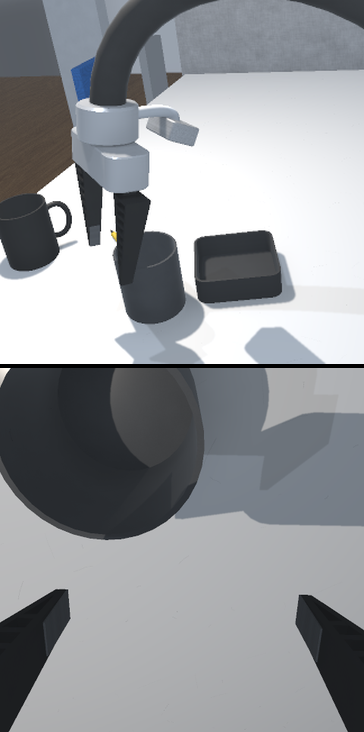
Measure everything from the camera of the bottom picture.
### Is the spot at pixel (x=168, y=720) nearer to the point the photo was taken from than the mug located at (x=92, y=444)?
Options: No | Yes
No

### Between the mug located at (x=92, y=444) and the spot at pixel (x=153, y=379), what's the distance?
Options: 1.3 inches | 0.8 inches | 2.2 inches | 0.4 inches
2.2 inches

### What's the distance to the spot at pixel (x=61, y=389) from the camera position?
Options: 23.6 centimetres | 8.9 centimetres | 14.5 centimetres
23.6 centimetres

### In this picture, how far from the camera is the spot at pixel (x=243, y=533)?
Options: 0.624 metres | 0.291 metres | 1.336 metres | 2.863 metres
0.291 metres

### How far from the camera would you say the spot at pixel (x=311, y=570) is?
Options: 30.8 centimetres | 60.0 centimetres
30.8 centimetres

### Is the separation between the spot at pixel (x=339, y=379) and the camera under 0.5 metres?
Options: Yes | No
Yes

